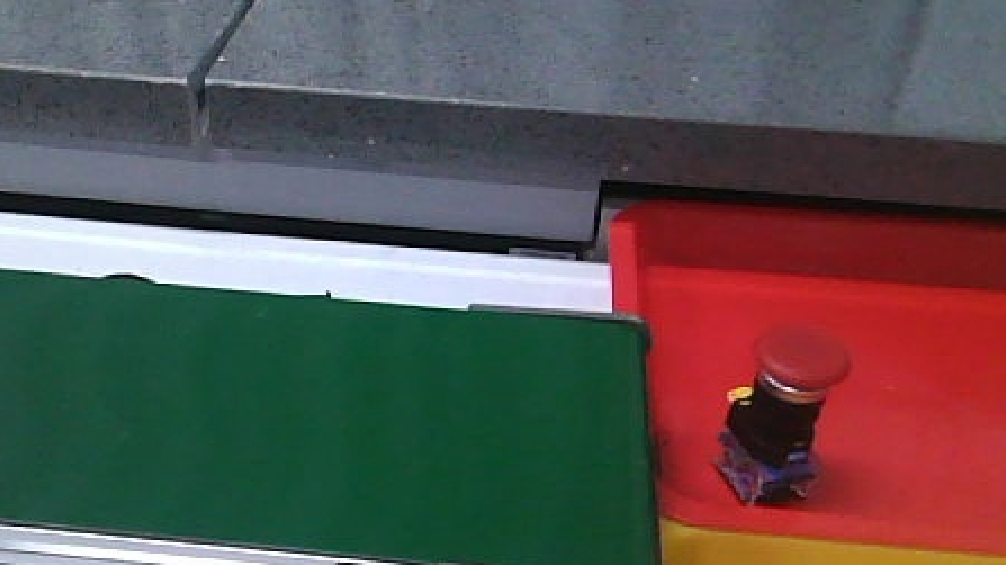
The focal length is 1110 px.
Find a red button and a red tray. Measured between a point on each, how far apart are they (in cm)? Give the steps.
Red button: at (804, 356), depth ~ 44.6 cm
Red tray: at (975, 433), depth ~ 52.6 cm
Offset in the image plane ~ 11.3 cm
Depth offset = 52.6 - 44.6 = 8.0 cm
Distance = sqrt(offset in the image plane**2 + depth offset**2) = sqrt(11.3**2 + 8.0**2) = 13.8 cm
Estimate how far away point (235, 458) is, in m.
0.411
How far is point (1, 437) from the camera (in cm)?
41.8
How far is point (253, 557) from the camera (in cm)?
38.0
